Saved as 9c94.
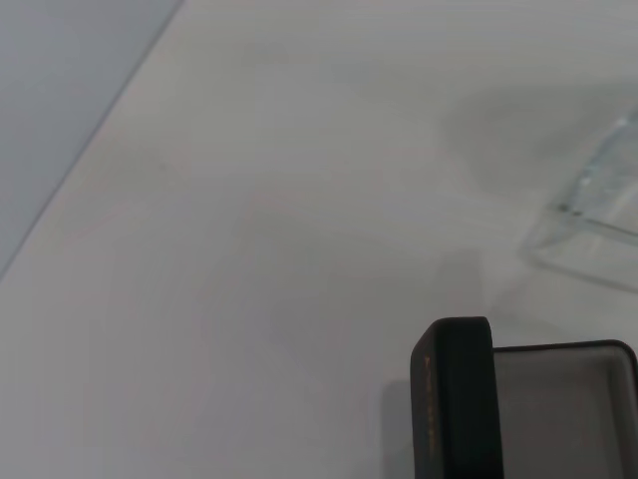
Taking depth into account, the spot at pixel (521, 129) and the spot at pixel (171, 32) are 29.6 cm apart.
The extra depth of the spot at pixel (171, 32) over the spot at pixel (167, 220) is 6.9 cm.
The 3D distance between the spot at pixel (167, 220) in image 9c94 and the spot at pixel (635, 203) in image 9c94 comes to 30.3 cm.
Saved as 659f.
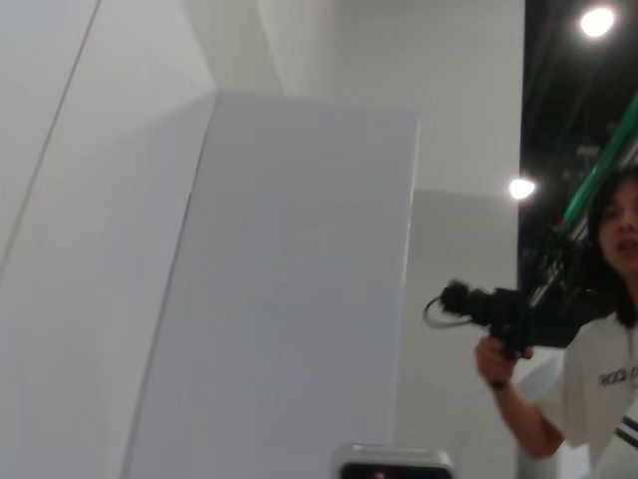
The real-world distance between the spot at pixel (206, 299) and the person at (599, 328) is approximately 80.7 cm.
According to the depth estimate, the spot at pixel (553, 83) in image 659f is 496.7 cm from the camera.
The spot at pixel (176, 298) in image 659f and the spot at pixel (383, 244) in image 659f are 36.6 cm apart.
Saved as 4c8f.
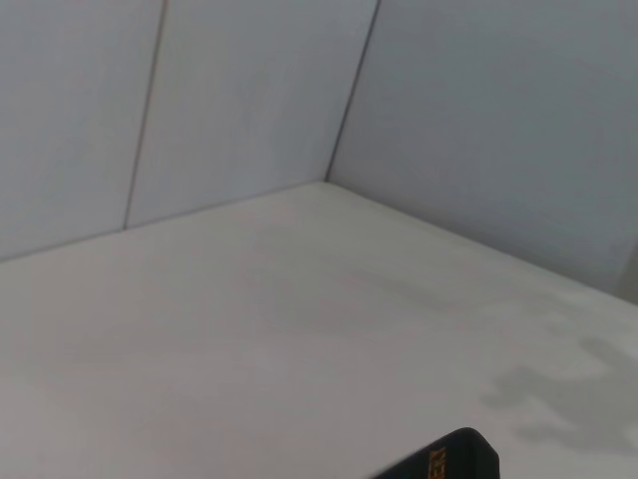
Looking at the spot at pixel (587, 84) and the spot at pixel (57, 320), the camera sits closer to the spot at pixel (57, 320).
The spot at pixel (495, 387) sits 55.1 cm from the camera.
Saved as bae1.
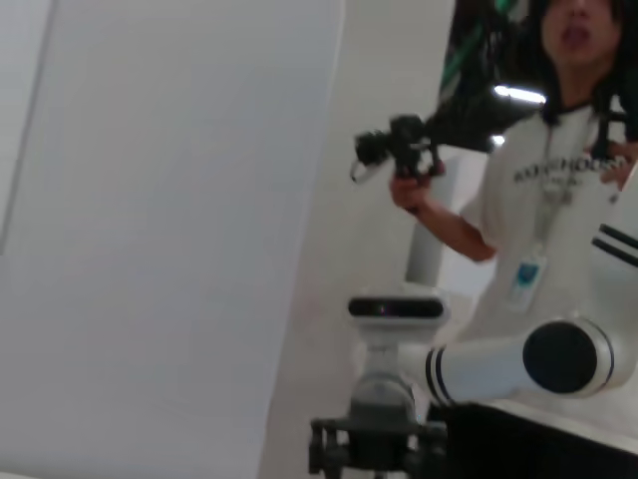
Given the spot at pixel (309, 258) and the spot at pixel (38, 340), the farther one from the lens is the spot at pixel (309, 258).
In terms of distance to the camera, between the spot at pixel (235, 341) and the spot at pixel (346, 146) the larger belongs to the spot at pixel (346, 146).
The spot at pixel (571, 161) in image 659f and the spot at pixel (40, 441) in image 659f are 588.9 cm apart.
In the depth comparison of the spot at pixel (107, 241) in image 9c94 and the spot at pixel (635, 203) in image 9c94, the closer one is the spot at pixel (635, 203) in image 9c94.
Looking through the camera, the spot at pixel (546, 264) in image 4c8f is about 89.0 cm away.
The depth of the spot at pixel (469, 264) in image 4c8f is 82.2 cm.
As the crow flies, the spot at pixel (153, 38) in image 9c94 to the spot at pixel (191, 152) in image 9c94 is 11.3 cm.
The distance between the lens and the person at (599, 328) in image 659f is 126.1 cm.
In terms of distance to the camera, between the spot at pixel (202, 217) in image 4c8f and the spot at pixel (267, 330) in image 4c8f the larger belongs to the spot at pixel (202, 217) in image 4c8f.
